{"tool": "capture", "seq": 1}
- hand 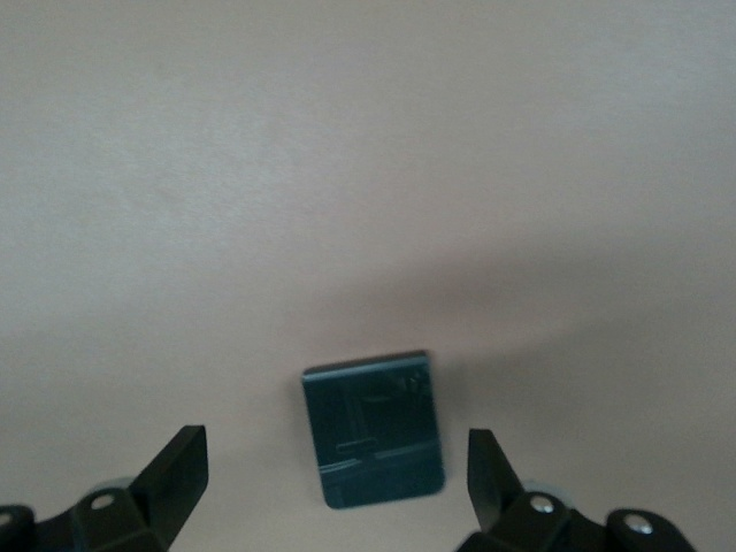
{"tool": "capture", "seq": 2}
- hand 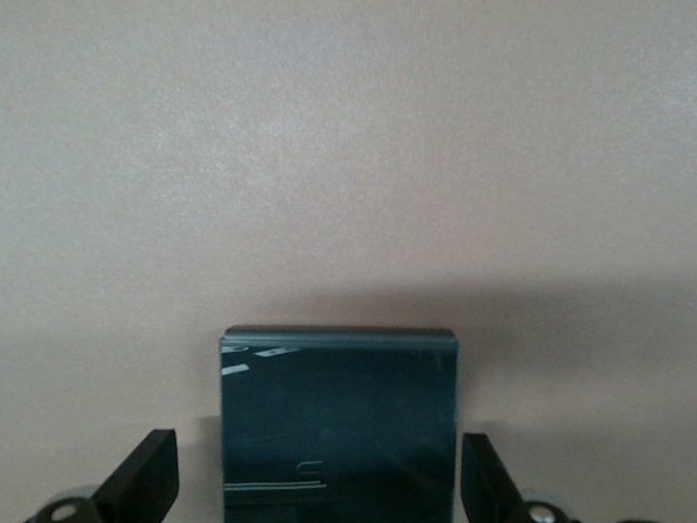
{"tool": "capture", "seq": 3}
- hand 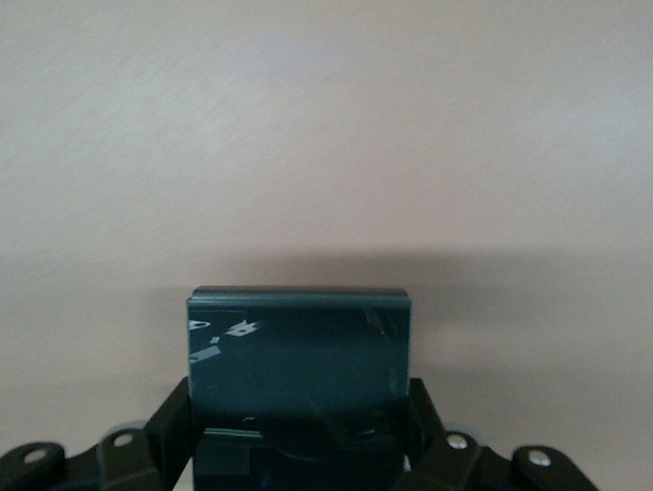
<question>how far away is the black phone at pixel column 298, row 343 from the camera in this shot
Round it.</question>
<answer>About 13 cm.</answer>
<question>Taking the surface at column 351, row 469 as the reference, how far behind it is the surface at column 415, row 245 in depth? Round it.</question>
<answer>About 3 cm.</answer>
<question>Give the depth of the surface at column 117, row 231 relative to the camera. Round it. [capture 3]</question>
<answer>About 17 cm.</answer>
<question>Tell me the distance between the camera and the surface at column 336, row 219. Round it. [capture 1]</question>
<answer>About 25 cm.</answer>
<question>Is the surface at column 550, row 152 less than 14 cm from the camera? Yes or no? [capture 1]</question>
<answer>No.</answer>
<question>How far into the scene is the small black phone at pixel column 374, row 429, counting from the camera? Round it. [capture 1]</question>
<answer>About 25 cm.</answer>
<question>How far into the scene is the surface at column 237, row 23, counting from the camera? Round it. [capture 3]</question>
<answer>About 16 cm.</answer>
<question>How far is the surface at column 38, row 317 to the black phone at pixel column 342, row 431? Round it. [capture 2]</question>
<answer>About 11 cm.</answer>
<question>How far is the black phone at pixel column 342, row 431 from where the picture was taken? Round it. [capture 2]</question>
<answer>About 14 cm.</answer>
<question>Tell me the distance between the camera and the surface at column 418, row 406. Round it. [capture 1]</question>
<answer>About 25 cm.</answer>
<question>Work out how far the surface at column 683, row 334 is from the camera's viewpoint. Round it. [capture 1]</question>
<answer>About 26 cm.</answer>
